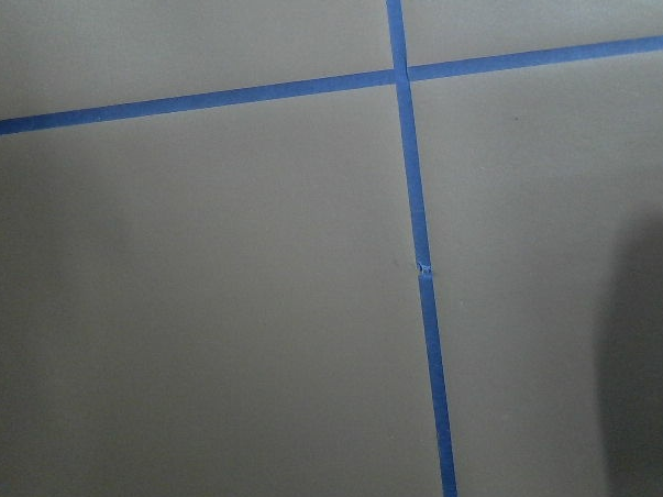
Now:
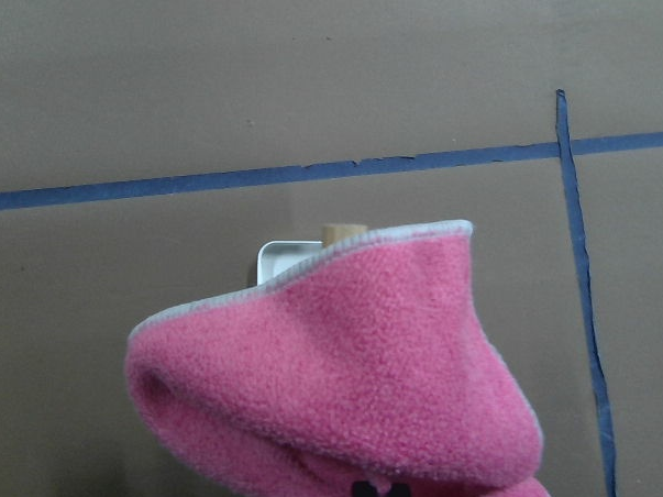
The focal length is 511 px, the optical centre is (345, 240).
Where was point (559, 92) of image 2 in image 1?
out of view
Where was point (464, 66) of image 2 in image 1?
out of view
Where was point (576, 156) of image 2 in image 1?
out of view
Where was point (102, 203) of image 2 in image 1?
[577, 63]
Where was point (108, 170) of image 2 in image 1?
[581, 34]
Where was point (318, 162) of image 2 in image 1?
out of view
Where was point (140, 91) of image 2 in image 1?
out of view
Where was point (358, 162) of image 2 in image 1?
out of view
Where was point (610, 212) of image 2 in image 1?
out of view
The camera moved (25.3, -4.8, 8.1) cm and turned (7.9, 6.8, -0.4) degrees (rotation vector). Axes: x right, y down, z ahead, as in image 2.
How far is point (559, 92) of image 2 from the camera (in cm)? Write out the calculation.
Match in image 1: out of view, so can't triangulate
Depth by eye ≈ 32.7 cm
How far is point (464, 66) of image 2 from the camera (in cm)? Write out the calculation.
Match in image 1: out of view, so can't triangulate
Depth by eye ≈ 32.1 cm
